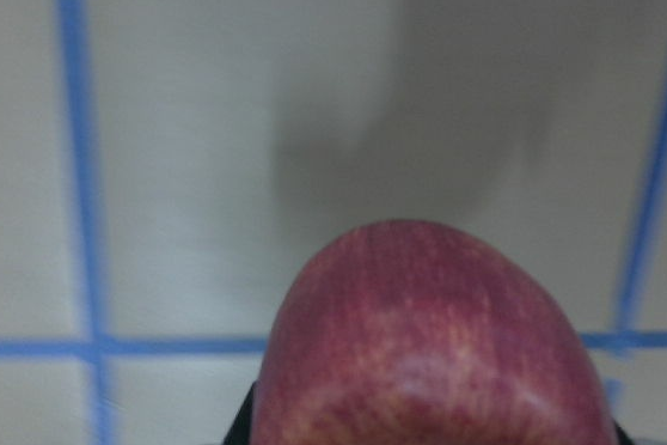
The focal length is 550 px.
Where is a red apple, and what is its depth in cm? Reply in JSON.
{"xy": [421, 364], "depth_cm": 11.3}
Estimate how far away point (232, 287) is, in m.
0.250
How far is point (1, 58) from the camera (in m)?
0.214
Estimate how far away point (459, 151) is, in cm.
24.0
